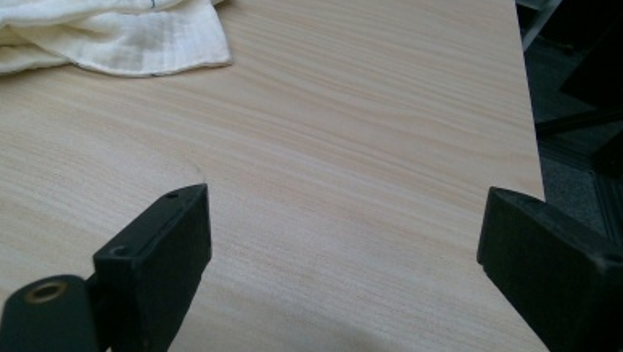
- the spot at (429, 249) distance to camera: 15cm
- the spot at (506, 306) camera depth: 15cm
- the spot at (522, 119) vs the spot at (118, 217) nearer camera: the spot at (118, 217)
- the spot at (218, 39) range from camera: 21cm
